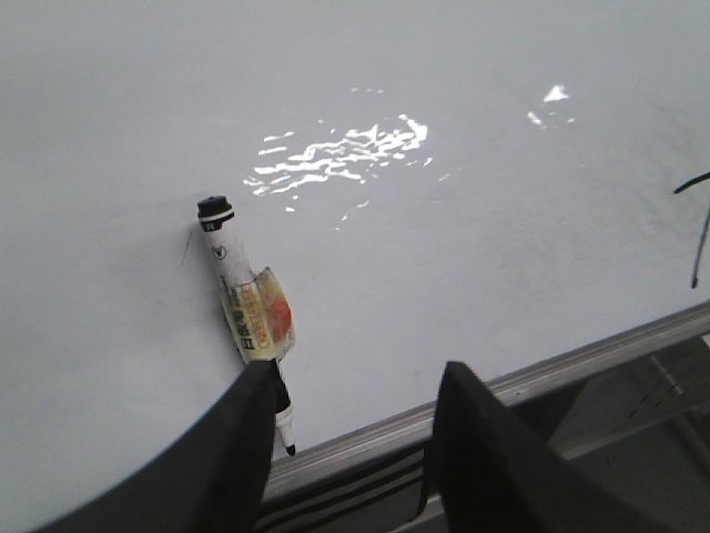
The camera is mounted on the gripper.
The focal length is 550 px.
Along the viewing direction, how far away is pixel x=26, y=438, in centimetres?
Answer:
It's roughly 26.0 centimetres from the lens.
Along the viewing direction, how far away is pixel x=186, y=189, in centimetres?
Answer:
It's roughly 25.6 centimetres from the lens.
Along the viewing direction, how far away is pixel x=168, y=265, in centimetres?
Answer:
It's roughly 26.1 centimetres from the lens.
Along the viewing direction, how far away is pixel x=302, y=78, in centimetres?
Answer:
It's roughly 25.9 centimetres from the lens.
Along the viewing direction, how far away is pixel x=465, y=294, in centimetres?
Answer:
It's roughly 30.3 centimetres from the lens.
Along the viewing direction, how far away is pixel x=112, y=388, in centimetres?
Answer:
It's roughly 26.6 centimetres from the lens.
